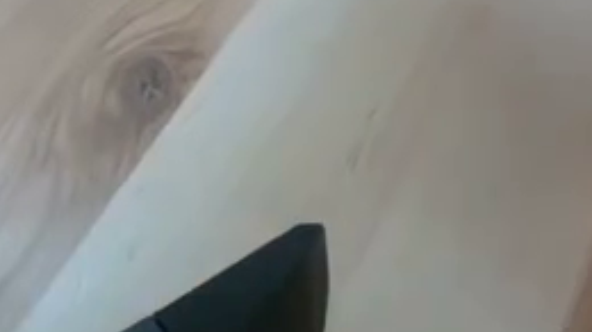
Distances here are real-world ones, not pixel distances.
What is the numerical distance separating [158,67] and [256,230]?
0.123ft

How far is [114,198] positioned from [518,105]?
0.298 ft

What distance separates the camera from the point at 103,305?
0.137m

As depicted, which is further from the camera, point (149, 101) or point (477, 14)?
point (477, 14)

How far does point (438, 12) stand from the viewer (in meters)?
0.171

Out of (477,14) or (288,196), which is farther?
(477,14)

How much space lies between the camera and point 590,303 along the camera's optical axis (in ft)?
0.519

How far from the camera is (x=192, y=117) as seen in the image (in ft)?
0.492

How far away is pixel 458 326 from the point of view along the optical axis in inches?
5.90

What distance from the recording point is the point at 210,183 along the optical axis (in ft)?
0.483

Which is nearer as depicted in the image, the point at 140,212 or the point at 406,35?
the point at 140,212

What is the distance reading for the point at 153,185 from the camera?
14.4cm

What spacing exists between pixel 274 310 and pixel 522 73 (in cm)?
11.2

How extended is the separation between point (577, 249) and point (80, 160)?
0.346 feet

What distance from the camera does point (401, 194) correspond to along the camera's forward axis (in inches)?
6.12

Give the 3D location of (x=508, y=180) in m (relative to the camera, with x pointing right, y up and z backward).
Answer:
(0.048, -0.003, -0.162)

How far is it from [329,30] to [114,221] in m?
0.060

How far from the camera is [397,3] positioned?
0.169 meters

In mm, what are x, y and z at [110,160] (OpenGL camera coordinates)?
(-33, 1, -144)

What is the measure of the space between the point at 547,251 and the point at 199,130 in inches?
3.13

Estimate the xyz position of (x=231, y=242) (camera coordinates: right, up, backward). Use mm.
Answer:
(-11, -14, -145)
